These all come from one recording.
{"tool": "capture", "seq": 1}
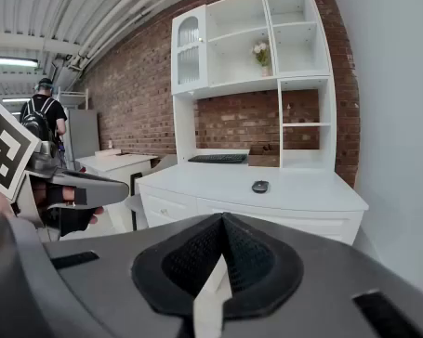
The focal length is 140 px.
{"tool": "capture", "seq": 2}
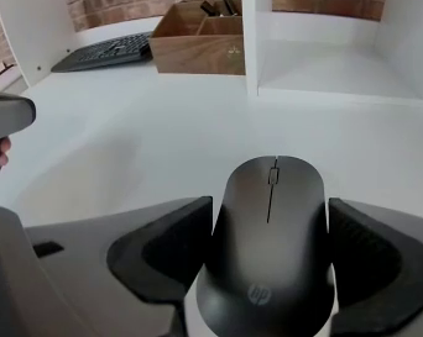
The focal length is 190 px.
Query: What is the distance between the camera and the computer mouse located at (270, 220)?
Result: 3.6 inches
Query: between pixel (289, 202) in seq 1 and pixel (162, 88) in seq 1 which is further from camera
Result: Pixel (162, 88) in seq 1
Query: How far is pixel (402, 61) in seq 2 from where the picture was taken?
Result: 6.7 inches
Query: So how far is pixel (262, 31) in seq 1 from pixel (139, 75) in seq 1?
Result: 61.5 inches
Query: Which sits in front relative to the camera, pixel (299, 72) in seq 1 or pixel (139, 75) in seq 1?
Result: Pixel (299, 72) in seq 1
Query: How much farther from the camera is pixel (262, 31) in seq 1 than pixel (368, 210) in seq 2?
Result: 19.1 inches
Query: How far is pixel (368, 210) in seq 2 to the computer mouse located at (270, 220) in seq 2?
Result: 1.8 inches
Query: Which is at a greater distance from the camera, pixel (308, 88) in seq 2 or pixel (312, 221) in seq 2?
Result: Pixel (308, 88) in seq 2
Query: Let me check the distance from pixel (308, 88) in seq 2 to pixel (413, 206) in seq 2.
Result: 7.6 inches
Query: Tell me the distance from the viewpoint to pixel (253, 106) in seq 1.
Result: 38.4 inches
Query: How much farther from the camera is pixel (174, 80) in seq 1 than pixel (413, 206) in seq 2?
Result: 29.4 inches
